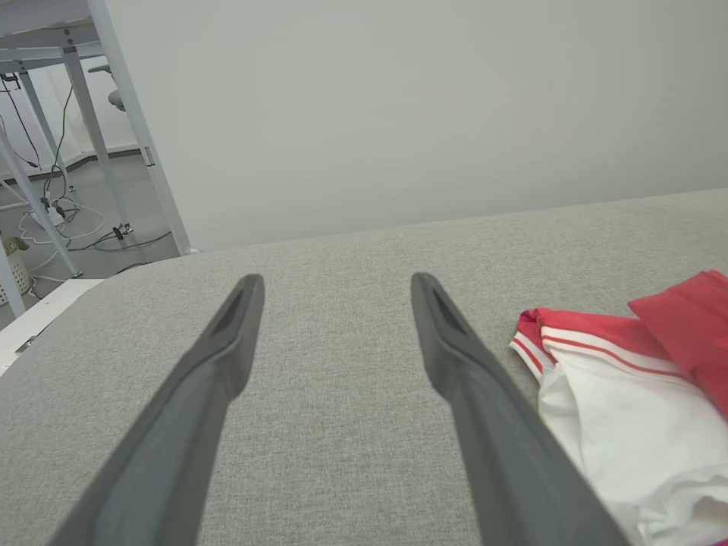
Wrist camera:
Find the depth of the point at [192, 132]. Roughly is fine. 61 centimeters
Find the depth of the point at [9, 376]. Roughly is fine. 32 centimeters
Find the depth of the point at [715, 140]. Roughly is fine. 67 centimeters
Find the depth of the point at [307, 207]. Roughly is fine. 71 centimeters
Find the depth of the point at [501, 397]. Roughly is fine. 7 centimeters
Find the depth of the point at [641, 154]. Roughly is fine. 68 centimeters
